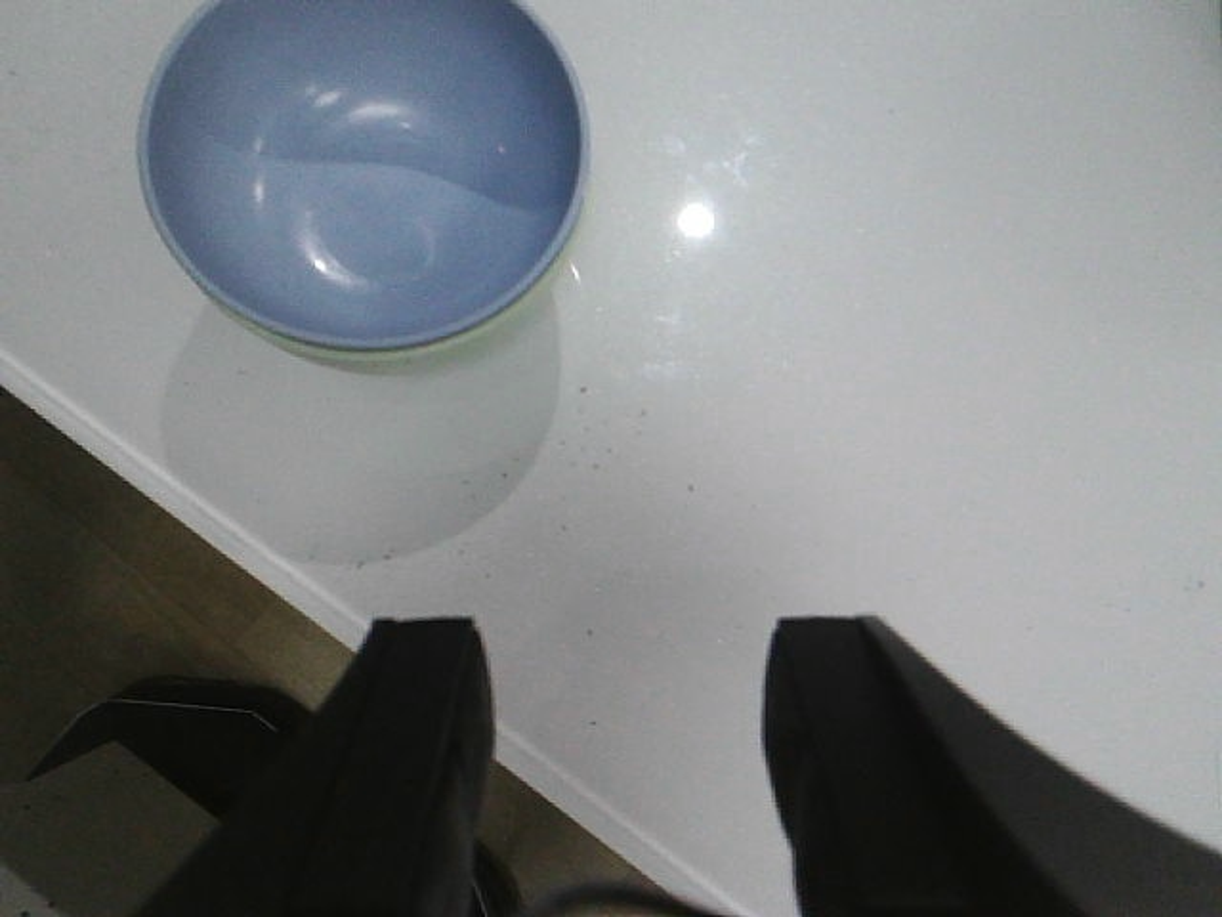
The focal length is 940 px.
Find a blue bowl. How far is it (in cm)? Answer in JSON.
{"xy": [365, 165], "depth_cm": 34.9}
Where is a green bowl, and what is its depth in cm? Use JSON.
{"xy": [367, 211], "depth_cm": 34.7}
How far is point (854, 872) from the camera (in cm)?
7.5
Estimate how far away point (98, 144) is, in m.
0.369
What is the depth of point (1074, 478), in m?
0.341
